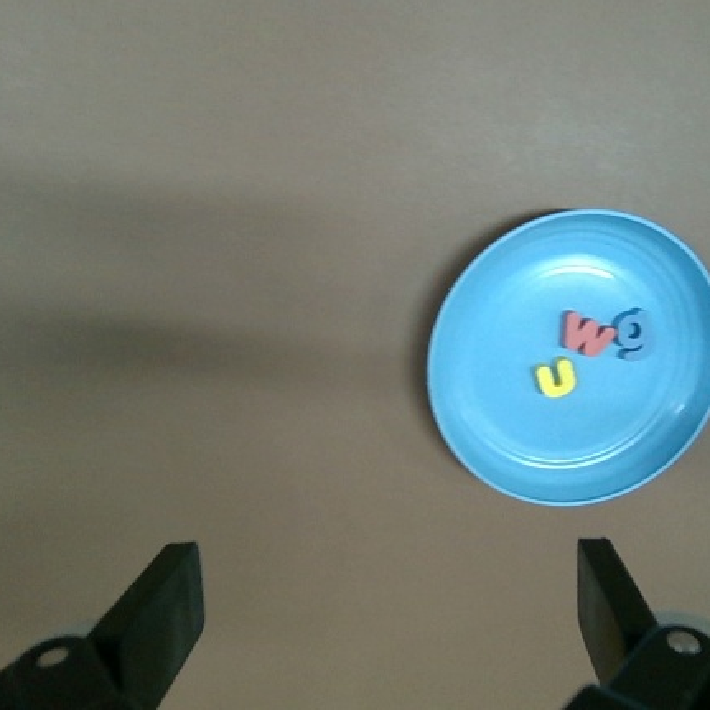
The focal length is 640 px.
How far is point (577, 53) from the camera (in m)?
0.381
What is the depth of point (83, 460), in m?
0.402
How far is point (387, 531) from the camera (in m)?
0.439
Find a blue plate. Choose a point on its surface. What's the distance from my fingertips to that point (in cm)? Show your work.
Where the fingertips would meet: at (391, 549), depth ≈ 16.4 cm
Blue plate: at (579, 359), depth ≈ 42.0 cm
Forward = object depth − fingertip depth = 42.0 − 16.4 = 25.6 cm
Right of the fingertips ≈ 10.6 cm
Down from the fingertips ≈ -3.2 cm
Distance = √(forward² + right² + down²) = √(25.6² + 10.6² + (-3.2)²) = 27.9 cm
